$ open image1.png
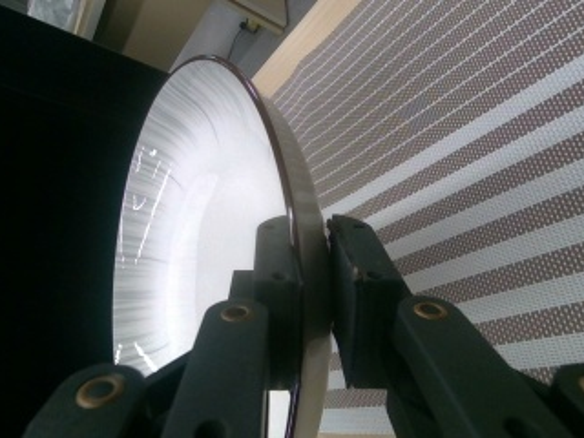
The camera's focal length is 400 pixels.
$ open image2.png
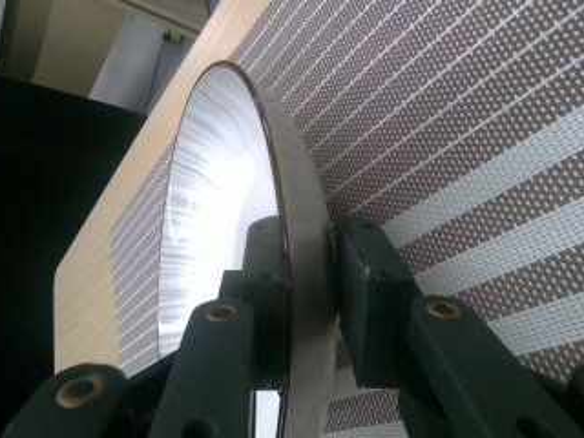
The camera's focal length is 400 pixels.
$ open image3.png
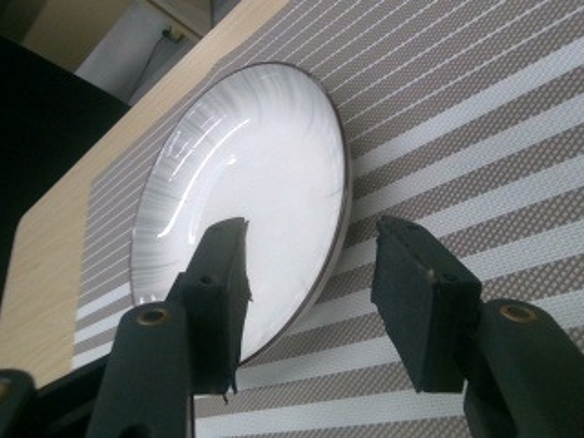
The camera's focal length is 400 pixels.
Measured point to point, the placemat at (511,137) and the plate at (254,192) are 15 centimetres apart.
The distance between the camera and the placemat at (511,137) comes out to 17 centimetres.
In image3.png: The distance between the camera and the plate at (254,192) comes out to 26 centimetres.
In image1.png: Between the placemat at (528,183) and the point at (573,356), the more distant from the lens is the placemat at (528,183).
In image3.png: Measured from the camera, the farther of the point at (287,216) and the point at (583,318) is the point at (287,216).
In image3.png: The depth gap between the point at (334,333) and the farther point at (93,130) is 120 centimetres.
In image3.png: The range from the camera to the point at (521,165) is 16 centimetres.
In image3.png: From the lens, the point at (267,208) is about 25 centimetres away.
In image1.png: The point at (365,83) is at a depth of 29 centimetres.
